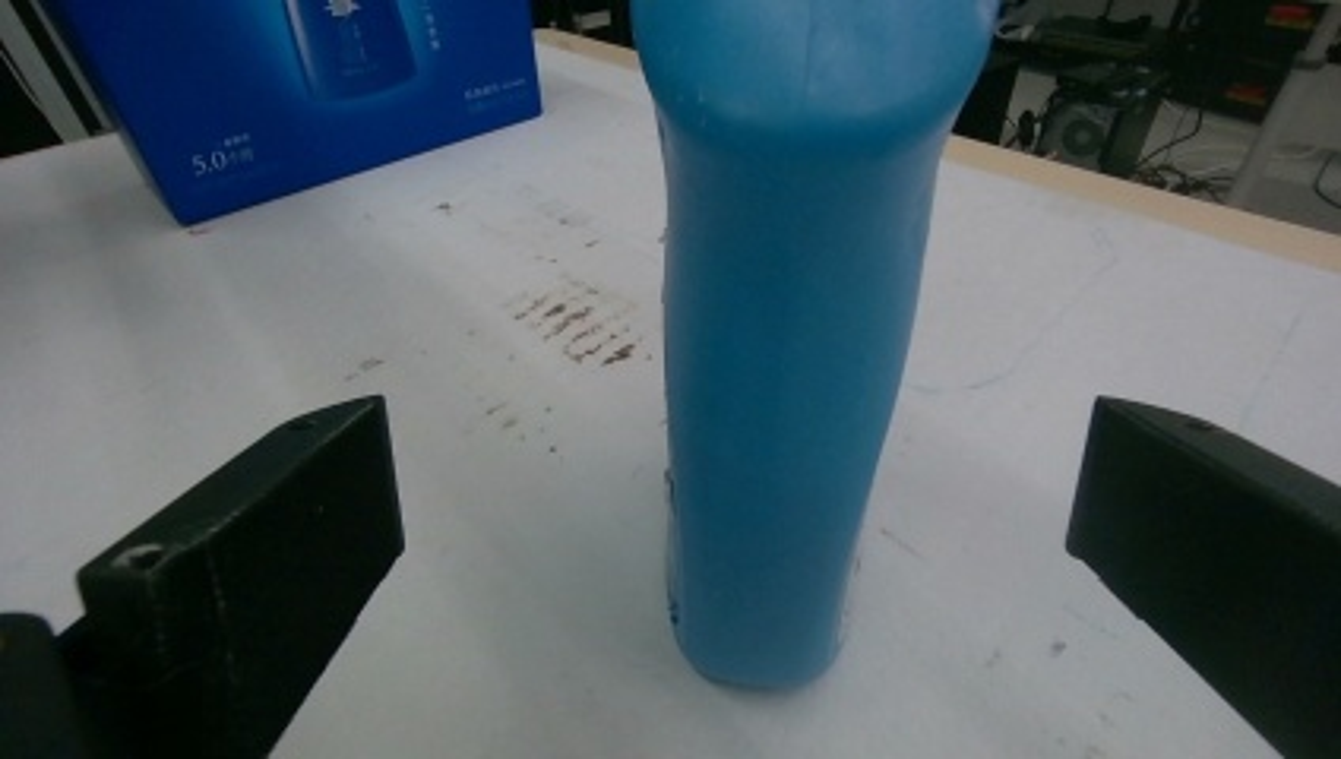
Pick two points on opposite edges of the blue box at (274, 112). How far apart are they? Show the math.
Actual span ≈ 25.0 cm
Edge pixels: (112, 112), (539, 112)
Span in the image = 539 − 112 = 427 px
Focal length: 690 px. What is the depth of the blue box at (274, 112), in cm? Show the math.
Distance from the camera = focal length × actual span ÷ span in the image = 690 × 25.0 ÷ 427 = 40.4 cm
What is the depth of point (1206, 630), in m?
0.075
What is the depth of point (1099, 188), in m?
0.426
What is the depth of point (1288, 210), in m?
1.685
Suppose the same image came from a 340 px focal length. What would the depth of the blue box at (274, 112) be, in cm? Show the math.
Distance from the camera = focal length × actual span ÷ span in the image = 340 × 25.0 ÷ 427 = 19.9 cm
